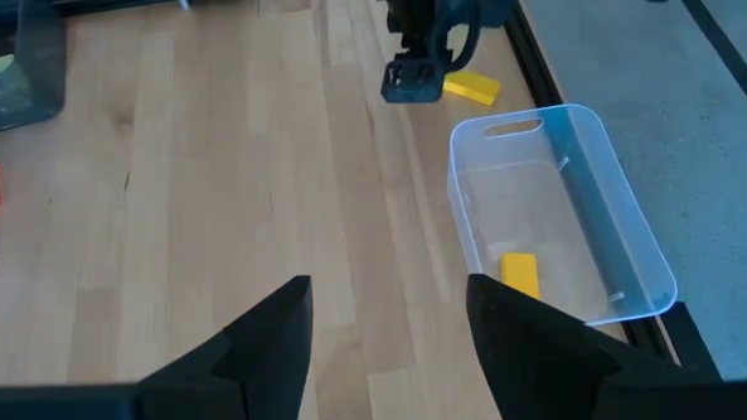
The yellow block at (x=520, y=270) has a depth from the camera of 38.3cm.
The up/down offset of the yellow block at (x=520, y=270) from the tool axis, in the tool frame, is 11.7cm down.
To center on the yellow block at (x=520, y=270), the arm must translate right.
